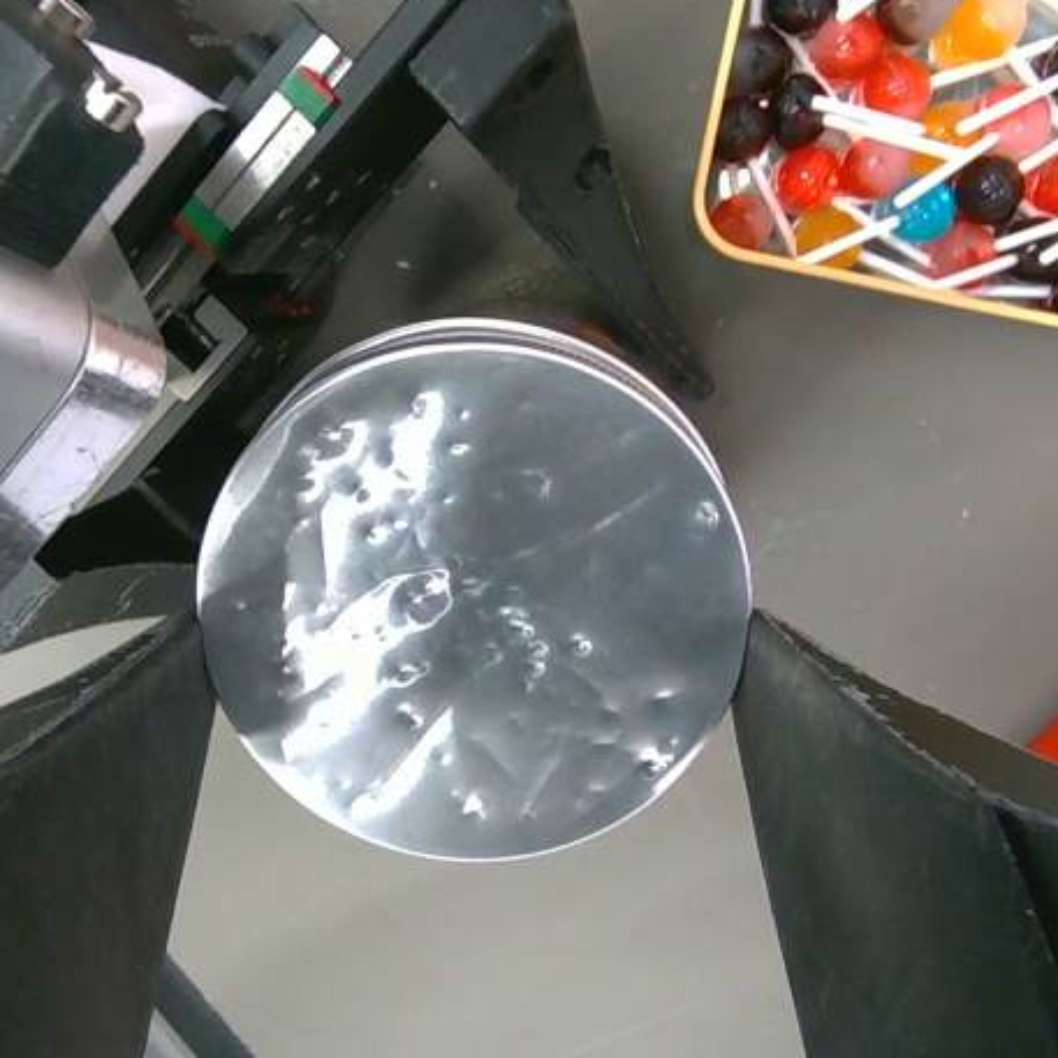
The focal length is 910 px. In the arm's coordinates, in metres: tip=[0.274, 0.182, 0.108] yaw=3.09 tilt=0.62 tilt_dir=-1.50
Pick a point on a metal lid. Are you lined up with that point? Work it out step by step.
Metal lid: pixel (478, 596)
Going straight down, the gripper lands at: (477, 633)
Gap right in the image ≈ 0.001 m
Gap up in the image ≈ 0.011 m
Image right, in the arm's axes = (cos(yaw), sin(yaw)) = (cos(3.09), sin(3.09)) = (-0.999, 0.052)
Image up, in the arm's axes = (-sin(yaw), cos(yaw)) = (-0.052, -0.999)
Move = gap right · image right + gap up · image up = 0.001 · (-0.999, 0.052) + 0.011 · (-0.052, -0.999) = (-0.002, -0.011) m
Goal = tip + move = (0.274, 0.182) + (-0.002, -0.011) = (0.272, 0.171) m
Distance to move = √((-0.002)² + (-0.011)²) = 0.011 m
Lined up (within 0.02 m)? 0.011 < 0.02, so yes
